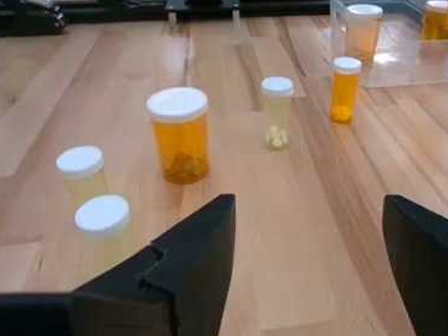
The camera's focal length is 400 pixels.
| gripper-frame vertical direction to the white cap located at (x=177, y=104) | down |
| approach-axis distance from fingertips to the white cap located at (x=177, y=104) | 19.3 centimeters |
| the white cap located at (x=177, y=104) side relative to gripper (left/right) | left |
